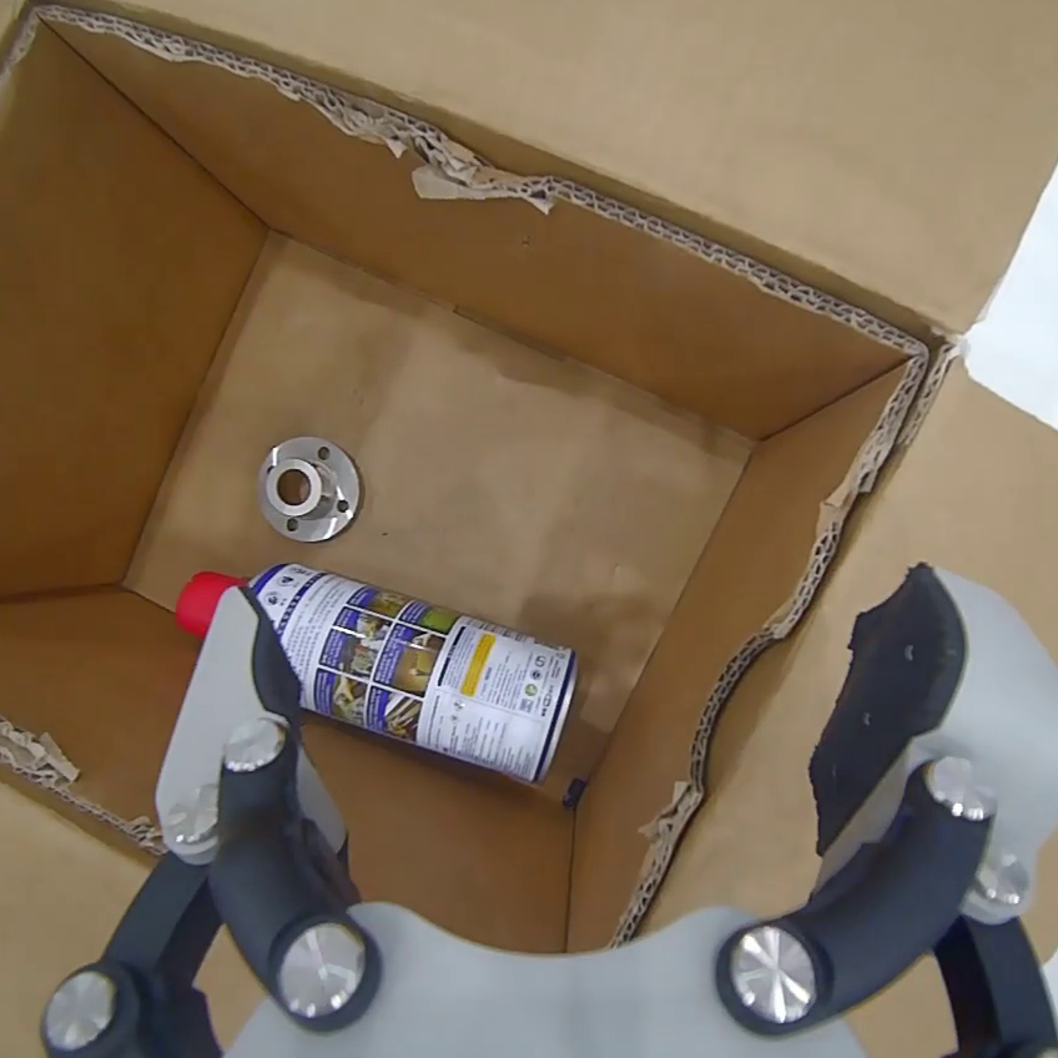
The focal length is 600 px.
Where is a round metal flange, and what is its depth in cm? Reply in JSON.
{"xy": [310, 485], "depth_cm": 31.5}
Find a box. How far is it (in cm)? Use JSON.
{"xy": [625, 242], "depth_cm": 16.9}
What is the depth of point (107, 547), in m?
0.310
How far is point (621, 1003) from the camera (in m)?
0.056
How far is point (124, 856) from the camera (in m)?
0.172
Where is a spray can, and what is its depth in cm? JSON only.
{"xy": [448, 681], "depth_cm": 25.7}
